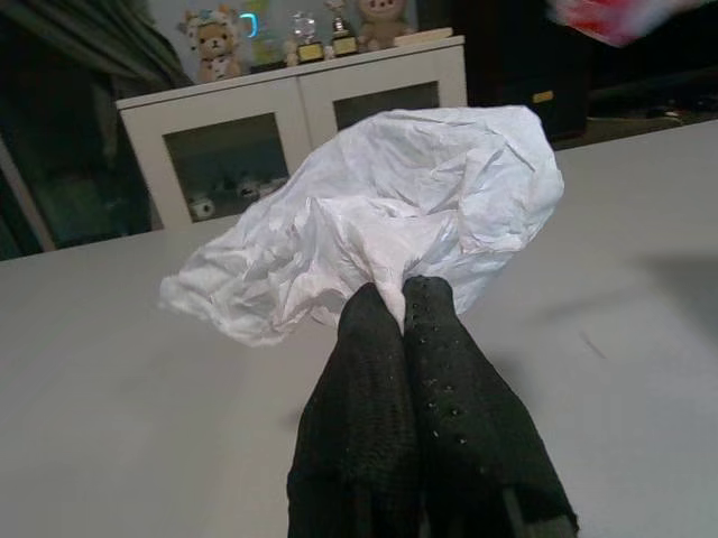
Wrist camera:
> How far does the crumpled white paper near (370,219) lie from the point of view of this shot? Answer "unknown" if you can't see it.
11.8 centimetres
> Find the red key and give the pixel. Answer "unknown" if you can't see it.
unknown
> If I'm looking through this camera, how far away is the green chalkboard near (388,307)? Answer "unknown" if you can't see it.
unknown
